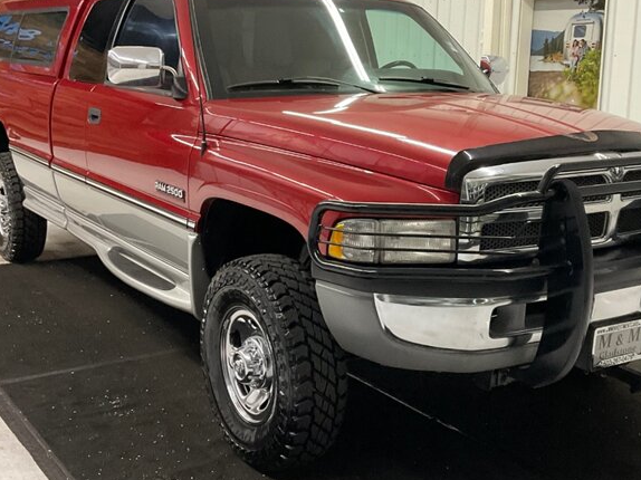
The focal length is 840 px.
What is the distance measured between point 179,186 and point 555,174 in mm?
1657

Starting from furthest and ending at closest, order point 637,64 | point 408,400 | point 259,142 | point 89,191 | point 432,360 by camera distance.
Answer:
point 637,64
point 89,191
point 408,400
point 259,142
point 432,360

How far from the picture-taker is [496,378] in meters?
2.81

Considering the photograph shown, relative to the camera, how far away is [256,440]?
9.94ft

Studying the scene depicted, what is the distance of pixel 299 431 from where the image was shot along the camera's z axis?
2.89 meters

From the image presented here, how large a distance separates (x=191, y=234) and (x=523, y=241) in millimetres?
1480

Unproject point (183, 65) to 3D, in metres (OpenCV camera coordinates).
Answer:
(-0.59, -0.75, 3.65)

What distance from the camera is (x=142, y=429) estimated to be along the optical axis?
349cm

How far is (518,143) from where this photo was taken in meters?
2.67

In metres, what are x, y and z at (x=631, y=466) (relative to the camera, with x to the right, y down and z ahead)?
(1.19, 0.87, 3.19)

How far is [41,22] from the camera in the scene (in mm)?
5411

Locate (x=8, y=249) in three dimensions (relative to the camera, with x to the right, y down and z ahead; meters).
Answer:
(-2.16, 0.06, 5.99)

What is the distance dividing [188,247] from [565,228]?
167cm

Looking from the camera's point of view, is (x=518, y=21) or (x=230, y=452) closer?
(x=230, y=452)

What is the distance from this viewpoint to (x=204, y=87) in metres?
3.54

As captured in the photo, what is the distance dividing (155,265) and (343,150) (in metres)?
1.48

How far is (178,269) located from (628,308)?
1.91 m

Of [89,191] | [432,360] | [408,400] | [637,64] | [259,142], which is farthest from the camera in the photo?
[637,64]

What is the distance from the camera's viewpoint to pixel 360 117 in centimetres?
304

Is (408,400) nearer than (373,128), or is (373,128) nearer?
(373,128)

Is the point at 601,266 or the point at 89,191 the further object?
the point at 89,191

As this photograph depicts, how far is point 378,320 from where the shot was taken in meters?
2.56

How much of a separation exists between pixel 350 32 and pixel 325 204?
5.28 feet
